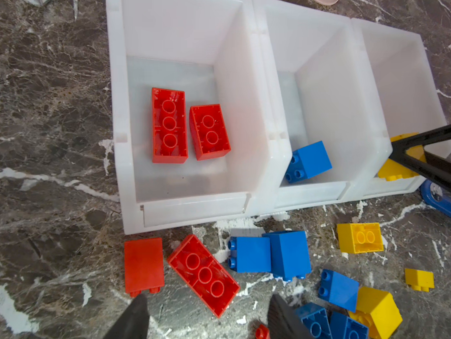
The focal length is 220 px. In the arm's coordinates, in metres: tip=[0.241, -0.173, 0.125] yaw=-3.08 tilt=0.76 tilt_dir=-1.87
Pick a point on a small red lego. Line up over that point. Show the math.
Small red lego: at (142, 250)
Where the gripper would land: (166, 273)
Offset right in the image ≈ -0.021 m
Offset up in the image ≈ 0.018 m
Image right, in the arm's axes = (cos(yaw), sin(yaw)) = (cos(-3.08), sin(-3.08)) = (-0.998, -0.062)
Image up, in the arm's axes = (-sin(yaw), cos(yaw)) = (0.062, -0.998)
Move = offset right × image right + offset up × image up = -0.021 × (-0.998, -0.062) + 0.018 × (0.062, -0.998) = (0.022, -0.017) m
Goal = tip + move = (0.241, -0.173) + (0.022, -0.017) = (0.263, -0.190) m
Length of the move = √(0.022² + (-0.017)²) = 0.028 m
Lined up already (within 0.02 m)? 0.028 ≥ 0.02, so no
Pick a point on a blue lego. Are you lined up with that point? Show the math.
Blue lego: at (310, 163)
Where the gripper would land: (166, 273)
Offset right in the image ≈ 0.149 m
Offset up in the image ≈ 0.102 m
Image right, in the arm's axes = (cos(yaw), sin(yaw)) = (cos(-3.08), sin(-3.08)) = (-0.998, -0.062)
Image up, in the arm's axes = (-sin(yaw), cos(yaw)) = (0.062, -0.998)
Move = offset right × image right + offset up × image up = 0.149 × (-0.998, -0.062) + 0.102 × (0.062, -0.998) = (-0.142, -0.111) m
Goal = tip + move = (0.241, -0.173) + (-0.142, -0.111) = (0.099, -0.284) m
Length of the move = √((-0.142)² + (-0.111)²) = 0.180 m
Lined up (within 0.02 m)? 0.180 ≥ 0.02, so no
